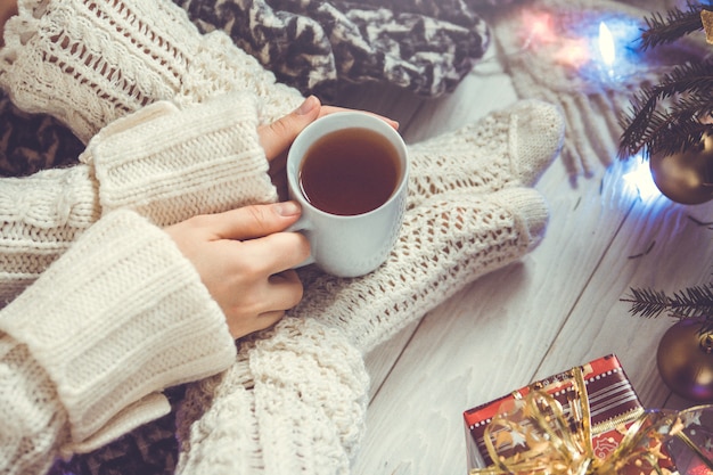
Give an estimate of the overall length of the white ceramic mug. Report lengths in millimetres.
114 millimeters.
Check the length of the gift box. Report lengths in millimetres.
120 millimeters.
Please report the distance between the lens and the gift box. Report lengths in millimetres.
727 millimeters.
